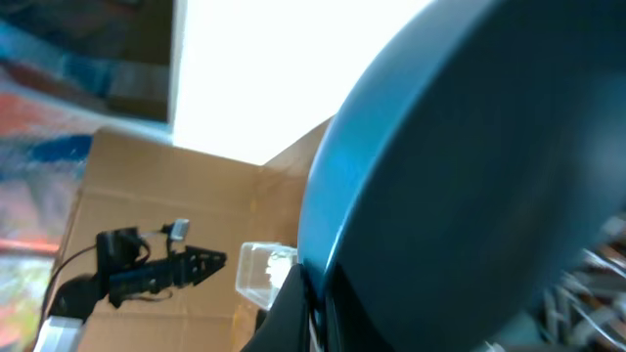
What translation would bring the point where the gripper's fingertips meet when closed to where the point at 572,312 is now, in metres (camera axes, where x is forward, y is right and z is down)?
(0.149, 0.204, 0.072)

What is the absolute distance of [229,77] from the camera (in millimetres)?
666

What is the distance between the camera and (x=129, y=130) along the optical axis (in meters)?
1.129

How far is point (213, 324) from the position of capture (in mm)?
1154

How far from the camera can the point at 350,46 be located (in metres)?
0.513

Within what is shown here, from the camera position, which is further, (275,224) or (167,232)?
(275,224)

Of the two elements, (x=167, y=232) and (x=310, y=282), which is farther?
(x=167, y=232)

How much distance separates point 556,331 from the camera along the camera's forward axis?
9.77 inches

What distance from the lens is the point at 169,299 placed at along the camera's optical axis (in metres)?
1.104

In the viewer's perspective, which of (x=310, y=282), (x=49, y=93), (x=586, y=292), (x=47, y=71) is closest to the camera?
(x=310, y=282)

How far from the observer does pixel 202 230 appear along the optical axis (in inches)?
46.69

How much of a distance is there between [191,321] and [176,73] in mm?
870

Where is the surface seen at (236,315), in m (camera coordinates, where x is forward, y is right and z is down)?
(1.190, -0.278, 0.531)

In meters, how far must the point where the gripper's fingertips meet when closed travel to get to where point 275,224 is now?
0.922

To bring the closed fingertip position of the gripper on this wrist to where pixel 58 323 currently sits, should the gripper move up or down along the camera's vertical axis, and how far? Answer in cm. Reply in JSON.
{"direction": "down", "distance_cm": 20.5}

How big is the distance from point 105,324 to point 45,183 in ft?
1.602

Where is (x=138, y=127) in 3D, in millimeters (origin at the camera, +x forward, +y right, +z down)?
(1130, -614, -168)

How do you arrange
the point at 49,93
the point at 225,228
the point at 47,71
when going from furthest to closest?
the point at 225,228 > the point at 49,93 > the point at 47,71

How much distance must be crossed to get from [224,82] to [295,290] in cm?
67.6

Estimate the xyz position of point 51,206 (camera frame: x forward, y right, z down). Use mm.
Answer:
(997, -821, 103)

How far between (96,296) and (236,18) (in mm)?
515

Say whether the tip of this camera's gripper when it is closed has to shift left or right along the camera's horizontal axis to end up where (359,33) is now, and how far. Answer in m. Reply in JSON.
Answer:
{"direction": "right", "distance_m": 0.075}

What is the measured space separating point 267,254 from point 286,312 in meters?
0.890

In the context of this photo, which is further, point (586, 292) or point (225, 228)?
point (225, 228)

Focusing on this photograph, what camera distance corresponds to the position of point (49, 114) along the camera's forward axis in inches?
39.93

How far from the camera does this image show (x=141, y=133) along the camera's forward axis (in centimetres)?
114.4

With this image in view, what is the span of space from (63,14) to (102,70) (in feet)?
0.615
